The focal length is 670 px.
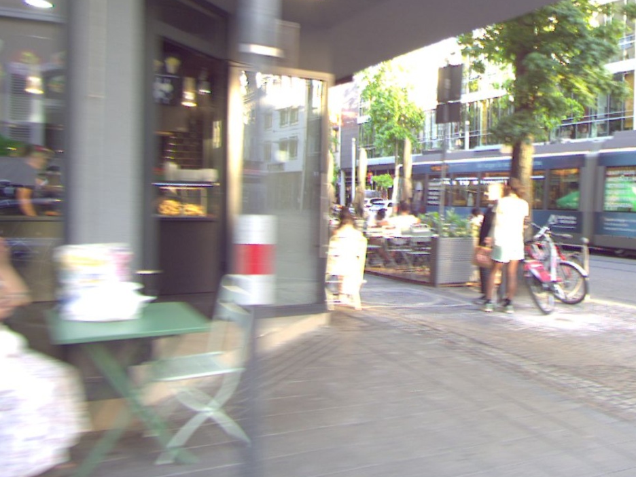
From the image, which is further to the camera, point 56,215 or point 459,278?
point 459,278

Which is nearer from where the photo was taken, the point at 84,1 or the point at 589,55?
the point at 84,1

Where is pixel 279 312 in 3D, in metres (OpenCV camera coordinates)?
(-0.35, 0.68, 6.58)

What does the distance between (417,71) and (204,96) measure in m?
34.5

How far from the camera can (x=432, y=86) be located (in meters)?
11.1

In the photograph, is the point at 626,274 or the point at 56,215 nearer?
the point at 56,215

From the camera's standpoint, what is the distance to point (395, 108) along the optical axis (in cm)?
4288

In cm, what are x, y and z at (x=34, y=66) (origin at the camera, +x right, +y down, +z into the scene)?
(-577, -344, 1457)

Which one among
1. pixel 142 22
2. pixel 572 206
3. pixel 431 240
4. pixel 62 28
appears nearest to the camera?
pixel 62 28

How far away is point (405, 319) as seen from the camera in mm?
7464

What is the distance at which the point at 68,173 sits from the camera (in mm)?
3926

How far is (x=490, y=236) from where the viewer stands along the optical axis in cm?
825

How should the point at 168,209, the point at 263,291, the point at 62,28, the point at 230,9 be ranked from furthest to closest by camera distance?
the point at 168,209
the point at 263,291
the point at 62,28
the point at 230,9

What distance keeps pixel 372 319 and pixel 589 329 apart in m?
2.42

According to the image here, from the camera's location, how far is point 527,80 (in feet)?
31.4

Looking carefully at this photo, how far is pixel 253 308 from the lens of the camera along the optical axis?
6.54 m

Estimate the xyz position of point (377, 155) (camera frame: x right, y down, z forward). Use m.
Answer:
(4.83, -6.40, 53.10)

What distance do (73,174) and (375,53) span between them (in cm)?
720

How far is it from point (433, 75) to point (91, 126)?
8056 mm

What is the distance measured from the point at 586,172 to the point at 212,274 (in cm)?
1875

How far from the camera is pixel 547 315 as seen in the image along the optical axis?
802 centimetres

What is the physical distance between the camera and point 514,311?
8.31 metres

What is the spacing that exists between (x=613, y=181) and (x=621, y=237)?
156cm
